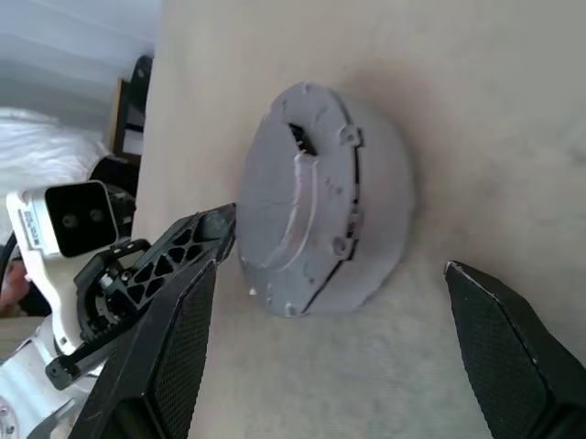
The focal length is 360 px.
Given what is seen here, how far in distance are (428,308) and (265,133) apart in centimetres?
7.8

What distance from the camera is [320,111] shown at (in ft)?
0.334

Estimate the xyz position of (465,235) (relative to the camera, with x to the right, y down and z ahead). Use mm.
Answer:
(49, 5, 99)

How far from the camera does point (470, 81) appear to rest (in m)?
0.102

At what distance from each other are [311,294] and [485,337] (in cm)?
4.4

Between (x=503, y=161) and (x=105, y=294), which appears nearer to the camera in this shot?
(x=503, y=161)

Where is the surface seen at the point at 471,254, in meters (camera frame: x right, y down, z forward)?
(0.050, 0.010, 0.097)

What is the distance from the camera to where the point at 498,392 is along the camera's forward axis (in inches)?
2.89

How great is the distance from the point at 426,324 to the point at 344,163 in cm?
5.3

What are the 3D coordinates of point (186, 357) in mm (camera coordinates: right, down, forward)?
(-21, 28, 73)

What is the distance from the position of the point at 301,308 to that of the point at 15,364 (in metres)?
0.200

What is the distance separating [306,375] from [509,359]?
0.093 m

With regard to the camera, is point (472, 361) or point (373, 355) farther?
point (373, 355)

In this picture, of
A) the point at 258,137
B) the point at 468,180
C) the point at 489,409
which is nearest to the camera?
the point at 489,409

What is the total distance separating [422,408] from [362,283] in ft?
0.127

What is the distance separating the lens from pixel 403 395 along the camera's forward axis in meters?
0.108

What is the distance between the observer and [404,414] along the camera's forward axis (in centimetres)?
10.6

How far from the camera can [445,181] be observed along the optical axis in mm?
105

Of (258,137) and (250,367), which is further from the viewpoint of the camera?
(250,367)

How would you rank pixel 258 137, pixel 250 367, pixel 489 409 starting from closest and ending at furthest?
pixel 489 409, pixel 258 137, pixel 250 367

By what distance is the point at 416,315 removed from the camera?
10.8 cm

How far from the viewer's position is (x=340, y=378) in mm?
131

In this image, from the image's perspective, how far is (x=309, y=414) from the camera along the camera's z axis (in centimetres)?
14.4
